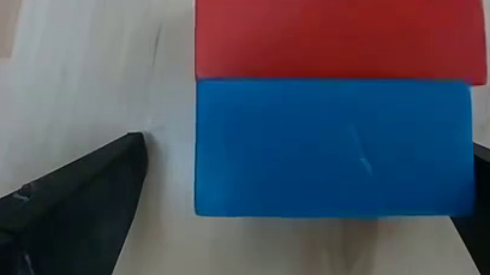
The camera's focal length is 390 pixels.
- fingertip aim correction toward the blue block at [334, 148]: 0.005 meters right / 0.014 meters up.
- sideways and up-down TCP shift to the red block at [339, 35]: 0.009 meters right / 0.033 meters up.
